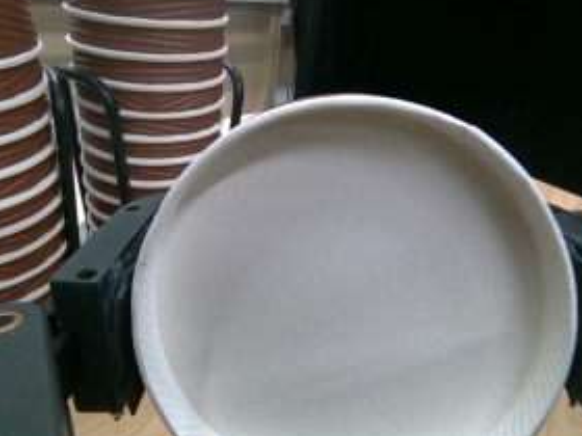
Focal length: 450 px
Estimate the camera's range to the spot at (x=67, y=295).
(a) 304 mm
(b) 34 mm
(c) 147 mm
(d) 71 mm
d
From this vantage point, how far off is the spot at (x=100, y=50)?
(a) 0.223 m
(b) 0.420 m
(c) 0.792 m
a
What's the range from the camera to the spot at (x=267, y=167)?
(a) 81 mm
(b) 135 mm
a
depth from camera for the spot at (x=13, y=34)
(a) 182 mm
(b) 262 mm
a
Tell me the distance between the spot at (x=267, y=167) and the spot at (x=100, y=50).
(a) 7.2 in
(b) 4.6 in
a
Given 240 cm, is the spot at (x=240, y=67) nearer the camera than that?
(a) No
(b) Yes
b
